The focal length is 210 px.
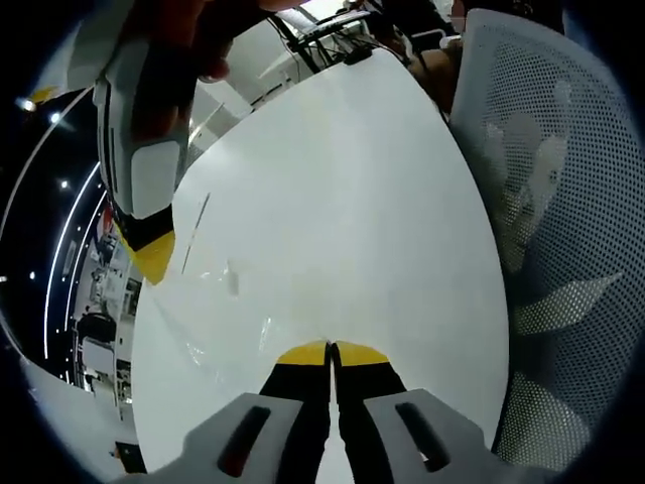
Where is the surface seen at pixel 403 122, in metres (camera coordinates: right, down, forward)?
(0.110, -0.174, 0.260)

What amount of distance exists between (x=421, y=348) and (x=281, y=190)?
0.977 ft

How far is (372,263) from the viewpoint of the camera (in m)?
0.201

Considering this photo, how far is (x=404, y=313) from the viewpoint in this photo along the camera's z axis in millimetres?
165

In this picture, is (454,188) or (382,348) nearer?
(382,348)

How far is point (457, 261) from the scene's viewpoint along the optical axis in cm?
15.8

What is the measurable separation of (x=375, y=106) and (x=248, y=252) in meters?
0.326

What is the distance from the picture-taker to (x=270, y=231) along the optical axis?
0.304 meters

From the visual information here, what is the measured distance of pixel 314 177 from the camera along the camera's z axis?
30.4 centimetres

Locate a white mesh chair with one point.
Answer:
[564, 202]

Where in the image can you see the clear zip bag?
[234,284]

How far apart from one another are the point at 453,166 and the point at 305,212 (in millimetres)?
192

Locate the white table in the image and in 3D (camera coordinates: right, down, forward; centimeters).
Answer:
(383, 182), at (6.5, -7.0, 23.5)

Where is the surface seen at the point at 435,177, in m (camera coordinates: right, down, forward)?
(0.116, -0.069, 0.200)

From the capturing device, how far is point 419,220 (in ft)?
0.632

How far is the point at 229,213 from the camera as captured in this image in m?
0.410

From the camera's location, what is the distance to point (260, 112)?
26.62 inches

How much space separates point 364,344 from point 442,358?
0.231ft

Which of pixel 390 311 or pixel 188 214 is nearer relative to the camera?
pixel 390 311
